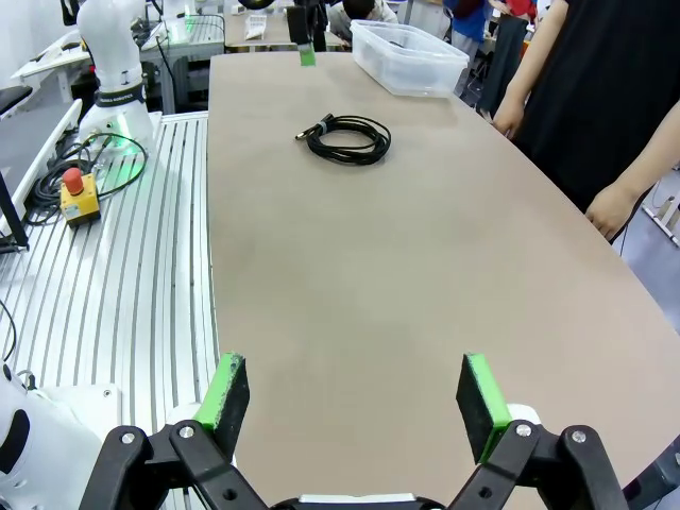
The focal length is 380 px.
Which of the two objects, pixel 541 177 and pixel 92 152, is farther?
pixel 92 152

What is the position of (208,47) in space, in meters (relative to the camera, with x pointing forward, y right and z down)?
(1.636, -0.662, -1.066)

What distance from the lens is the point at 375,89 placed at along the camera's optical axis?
32.99 inches

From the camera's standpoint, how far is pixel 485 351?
36.4 centimetres

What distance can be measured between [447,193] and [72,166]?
2.646 feet

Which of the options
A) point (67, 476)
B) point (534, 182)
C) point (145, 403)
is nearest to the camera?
point (67, 476)

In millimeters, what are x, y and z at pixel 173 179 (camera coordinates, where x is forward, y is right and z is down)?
(752, -356, -174)

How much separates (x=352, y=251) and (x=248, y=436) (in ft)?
0.780

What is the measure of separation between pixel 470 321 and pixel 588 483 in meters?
0.331

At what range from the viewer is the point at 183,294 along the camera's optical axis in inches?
21.51

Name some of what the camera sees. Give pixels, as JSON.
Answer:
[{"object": "cable", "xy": [367, 158]}, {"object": "clear plastic bin", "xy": [409, 58]}]

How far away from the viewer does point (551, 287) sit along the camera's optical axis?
0.440 meters

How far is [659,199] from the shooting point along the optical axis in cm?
255.0

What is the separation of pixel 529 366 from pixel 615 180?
1.866 feet

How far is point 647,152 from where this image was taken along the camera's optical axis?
1.860 feet

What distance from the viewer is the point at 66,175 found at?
56.2cm

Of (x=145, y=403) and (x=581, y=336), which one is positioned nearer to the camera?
(x=581, y=336)

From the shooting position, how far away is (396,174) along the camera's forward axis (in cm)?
57.1
